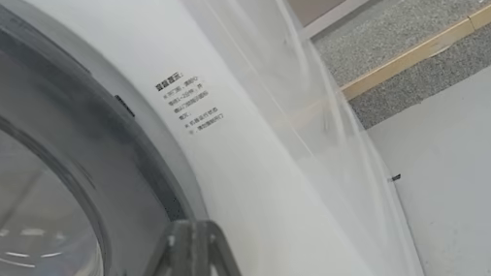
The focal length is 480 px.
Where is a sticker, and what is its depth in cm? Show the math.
Location: (184, 93)
Endpoints: (172, 74), (207, 127)
Apparent size = sqrt((207 - 172)**2 + (127 - 74)**2) = 64 px
Actual size ~ 4.6 cm
Depth = focal length * actual size / apparent size = 480 * 4.6 / 64 = 34.5 cm
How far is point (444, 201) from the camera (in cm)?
74.3
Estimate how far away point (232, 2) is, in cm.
41.2
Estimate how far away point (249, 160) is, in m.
0.363
